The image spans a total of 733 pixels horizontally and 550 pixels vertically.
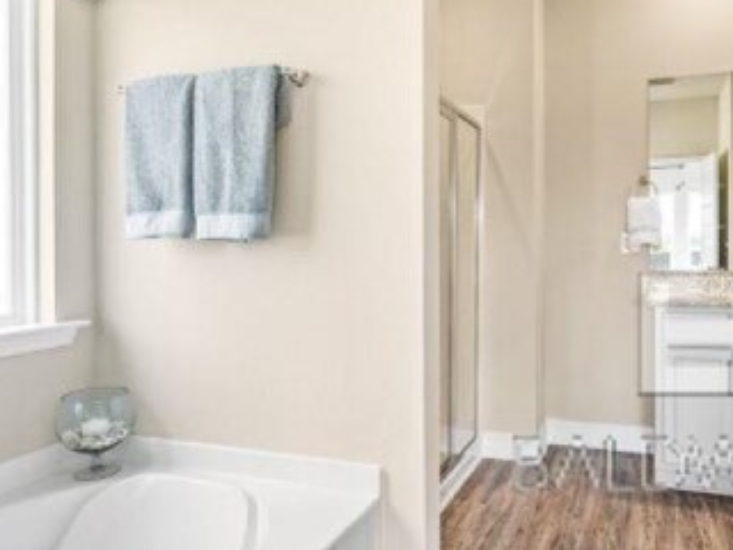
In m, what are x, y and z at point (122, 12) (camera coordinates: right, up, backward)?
(-0.76, 0.84, -2.05)

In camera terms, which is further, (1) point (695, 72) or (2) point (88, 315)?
(1) point (695, 72)

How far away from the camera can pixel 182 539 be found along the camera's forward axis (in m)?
1.84

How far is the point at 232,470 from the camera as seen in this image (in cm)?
198

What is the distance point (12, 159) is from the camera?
2000mm

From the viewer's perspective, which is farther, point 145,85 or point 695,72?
point 695,72

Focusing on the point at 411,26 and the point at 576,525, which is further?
the point at 576,525

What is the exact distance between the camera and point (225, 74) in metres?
1.82

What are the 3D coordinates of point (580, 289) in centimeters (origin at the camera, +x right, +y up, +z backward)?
(120, -8, -334)

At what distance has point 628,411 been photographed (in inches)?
129

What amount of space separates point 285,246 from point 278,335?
0.86ft

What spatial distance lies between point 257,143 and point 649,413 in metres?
2.59

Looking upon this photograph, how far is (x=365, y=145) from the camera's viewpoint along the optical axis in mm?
1733

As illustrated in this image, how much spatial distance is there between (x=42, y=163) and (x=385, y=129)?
107cm

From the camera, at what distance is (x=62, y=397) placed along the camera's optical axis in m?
2.05

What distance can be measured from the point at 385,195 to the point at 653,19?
2278mm

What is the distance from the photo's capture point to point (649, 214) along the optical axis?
119 inches

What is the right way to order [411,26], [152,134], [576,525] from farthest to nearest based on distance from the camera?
[576,525], [152,134], [411,26]

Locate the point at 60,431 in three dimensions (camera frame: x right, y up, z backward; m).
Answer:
(-0.86, -0.44, -1.99)

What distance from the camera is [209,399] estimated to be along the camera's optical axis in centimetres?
202

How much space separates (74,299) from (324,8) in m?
1.19

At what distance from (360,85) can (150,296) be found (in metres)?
0.95

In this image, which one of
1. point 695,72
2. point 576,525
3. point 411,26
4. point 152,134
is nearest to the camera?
point 411,26
